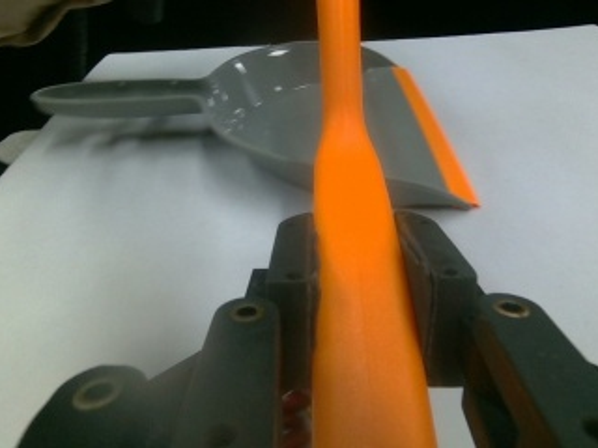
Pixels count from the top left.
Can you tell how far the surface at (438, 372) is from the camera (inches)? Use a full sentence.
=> From where the picture was taken, the surface at (438, 372) is about 3.0 inches away.
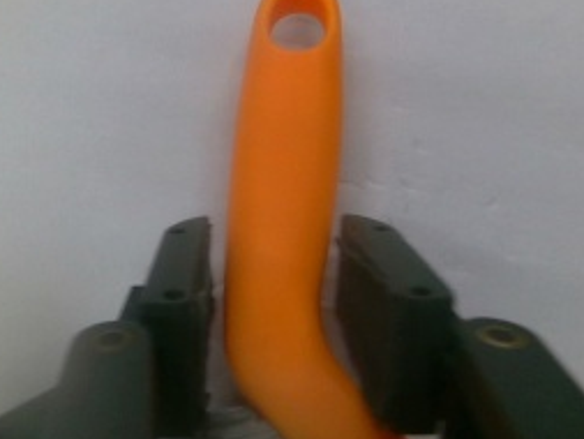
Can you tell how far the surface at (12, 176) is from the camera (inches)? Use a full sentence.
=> From where the picture was taken, the surface at (12, 176) is about 4.7 inches away.
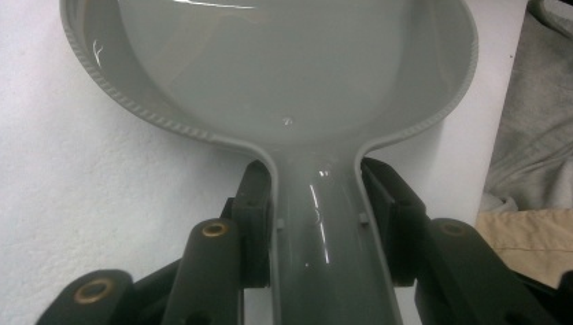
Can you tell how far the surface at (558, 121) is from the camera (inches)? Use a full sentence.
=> From where the picture was taken, the surface at (558, 121) is about 13.2 inches away.
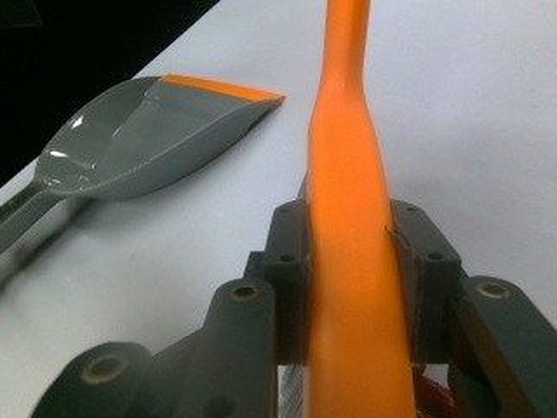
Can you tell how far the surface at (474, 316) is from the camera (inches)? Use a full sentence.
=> From where the picture was taken, the surface at (474, 316) is about 2.4 inches away.
